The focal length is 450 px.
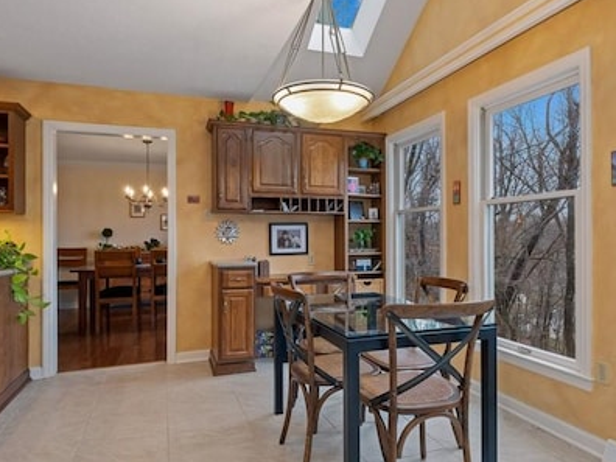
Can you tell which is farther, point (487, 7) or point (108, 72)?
point (108, 72)

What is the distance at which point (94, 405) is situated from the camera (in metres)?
3.37

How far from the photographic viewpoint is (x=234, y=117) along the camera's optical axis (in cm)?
450

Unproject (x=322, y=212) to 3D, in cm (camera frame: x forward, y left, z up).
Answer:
(470, -16, 19)

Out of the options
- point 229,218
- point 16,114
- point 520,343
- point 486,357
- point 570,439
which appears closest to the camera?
point 486,357

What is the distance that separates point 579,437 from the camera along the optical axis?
2.47 m

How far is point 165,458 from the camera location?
2515mm

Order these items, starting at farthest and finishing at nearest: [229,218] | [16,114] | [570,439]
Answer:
[229,218] → [16,114] → [570,439]

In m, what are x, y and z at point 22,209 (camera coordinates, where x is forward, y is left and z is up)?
(4.07, 2.48, 0.18)

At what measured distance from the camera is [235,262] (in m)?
4.54

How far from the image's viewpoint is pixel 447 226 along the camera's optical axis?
3.76 m

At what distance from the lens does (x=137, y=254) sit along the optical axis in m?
6.40

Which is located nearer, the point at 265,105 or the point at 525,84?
the point at 525,84

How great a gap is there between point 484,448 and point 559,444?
79 cm

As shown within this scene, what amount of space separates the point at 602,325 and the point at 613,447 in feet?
2.06

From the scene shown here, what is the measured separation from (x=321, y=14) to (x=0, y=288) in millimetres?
3237

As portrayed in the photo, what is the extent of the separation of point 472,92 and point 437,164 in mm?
783

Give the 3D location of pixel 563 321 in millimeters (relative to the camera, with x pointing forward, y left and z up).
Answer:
(2762, -1624, -573)

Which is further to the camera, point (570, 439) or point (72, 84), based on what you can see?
point (72, 84)

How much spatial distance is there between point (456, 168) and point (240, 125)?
82.0 inches

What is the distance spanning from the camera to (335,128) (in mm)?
4918

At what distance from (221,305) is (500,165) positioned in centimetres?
261

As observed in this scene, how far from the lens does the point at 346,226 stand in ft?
15.5
